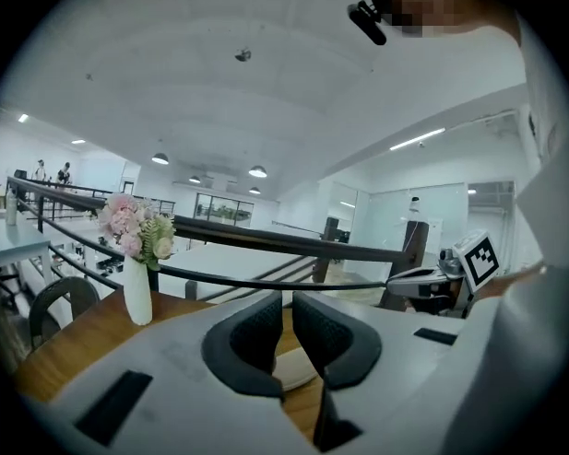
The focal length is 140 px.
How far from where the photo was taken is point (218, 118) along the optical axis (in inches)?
107.00

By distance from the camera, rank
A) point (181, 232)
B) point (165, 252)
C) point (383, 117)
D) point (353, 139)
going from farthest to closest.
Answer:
point (353, 139), point (383, 117), point (181, 232), point (165, 252)

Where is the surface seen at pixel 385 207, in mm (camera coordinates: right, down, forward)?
(2438, -471, 2956)

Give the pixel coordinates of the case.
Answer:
[297,369]

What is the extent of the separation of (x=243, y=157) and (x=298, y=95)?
3014mm

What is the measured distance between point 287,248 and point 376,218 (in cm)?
347.2

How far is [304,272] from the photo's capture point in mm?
2208

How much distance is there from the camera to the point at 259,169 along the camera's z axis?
3.366 metres

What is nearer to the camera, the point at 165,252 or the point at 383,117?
the point at 165,252

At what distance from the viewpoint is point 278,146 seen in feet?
12.480

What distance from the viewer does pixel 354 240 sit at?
11.048ft

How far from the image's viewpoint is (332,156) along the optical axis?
2.182 metres

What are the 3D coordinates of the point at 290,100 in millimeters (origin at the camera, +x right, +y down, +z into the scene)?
(130, -2478, 2155)

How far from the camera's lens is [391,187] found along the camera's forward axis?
107.82 inches

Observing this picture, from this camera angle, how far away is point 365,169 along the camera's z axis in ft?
10.607

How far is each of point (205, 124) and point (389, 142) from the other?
4.111 metres

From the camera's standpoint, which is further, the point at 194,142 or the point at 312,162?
the point at 194,142

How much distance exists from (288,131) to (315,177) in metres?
1.515
